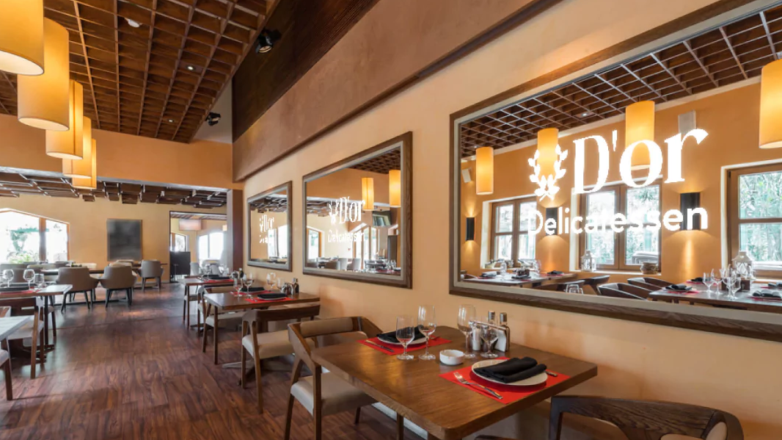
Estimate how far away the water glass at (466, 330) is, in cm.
185.4
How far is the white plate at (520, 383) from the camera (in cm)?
138.7
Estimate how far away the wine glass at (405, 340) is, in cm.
178.5
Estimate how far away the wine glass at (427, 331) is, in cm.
182.3
